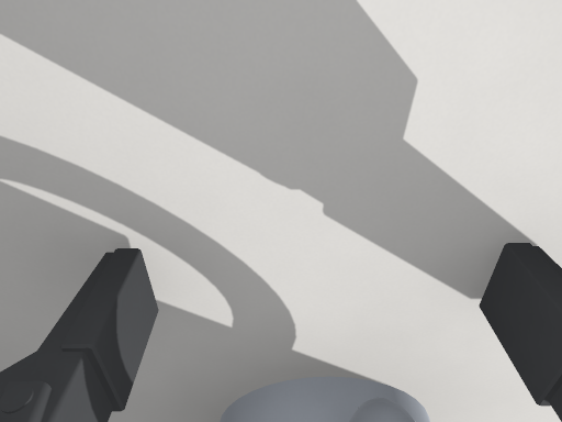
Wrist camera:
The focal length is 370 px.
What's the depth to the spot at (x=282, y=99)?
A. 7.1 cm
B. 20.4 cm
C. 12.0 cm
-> A. 7.1 cm
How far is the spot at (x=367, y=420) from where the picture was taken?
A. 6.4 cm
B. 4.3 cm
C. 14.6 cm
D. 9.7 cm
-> D. 9.7 cm
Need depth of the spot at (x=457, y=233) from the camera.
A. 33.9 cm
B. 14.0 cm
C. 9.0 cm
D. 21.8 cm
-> C. 9.0 cm
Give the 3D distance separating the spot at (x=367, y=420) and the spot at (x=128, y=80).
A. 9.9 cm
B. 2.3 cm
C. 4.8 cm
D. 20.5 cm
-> A. 9.9 cm
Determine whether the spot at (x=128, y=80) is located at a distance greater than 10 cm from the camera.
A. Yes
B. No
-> B. No
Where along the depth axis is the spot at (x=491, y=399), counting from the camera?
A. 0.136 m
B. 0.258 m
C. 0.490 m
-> A. 0.136 m
